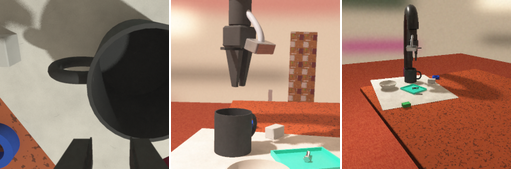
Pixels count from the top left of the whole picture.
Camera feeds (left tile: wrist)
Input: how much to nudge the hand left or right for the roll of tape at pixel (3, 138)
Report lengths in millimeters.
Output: Left by 123 mm.
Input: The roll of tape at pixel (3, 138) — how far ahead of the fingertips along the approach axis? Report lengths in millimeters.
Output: 131 mm.
